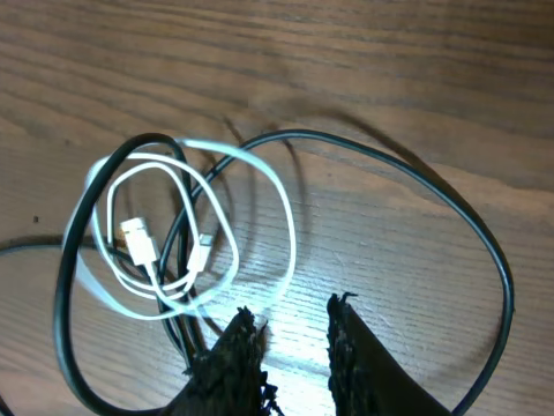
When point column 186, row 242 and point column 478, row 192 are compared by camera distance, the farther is point column 186, row 242.
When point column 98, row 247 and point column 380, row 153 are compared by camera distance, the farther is point column 98, row 247.
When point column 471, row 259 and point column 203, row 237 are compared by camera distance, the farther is point column 203, row 237.
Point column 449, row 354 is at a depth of 205 mm.
